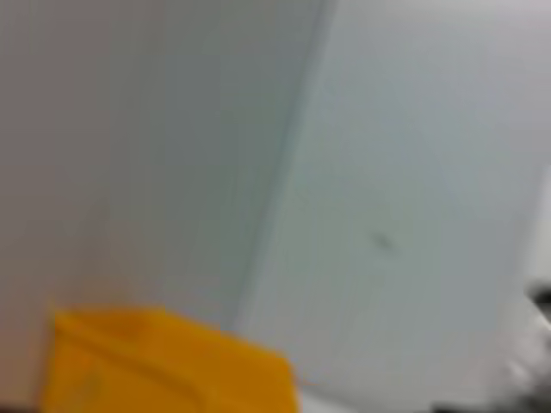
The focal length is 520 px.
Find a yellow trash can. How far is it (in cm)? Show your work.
Pixel: (119, 360)
Edge pixels: (50, 360), (285, 360)
Span in the image = 285 - 50 = 235 px
Actual span ≈ 21.7 cm
Distance from the camera = focal length · actual span / span in the image = 520 · 21.7 / 235 = 48.0 cm
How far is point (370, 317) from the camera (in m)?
0.800
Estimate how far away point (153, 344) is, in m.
0.580
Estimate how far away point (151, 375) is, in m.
0.425
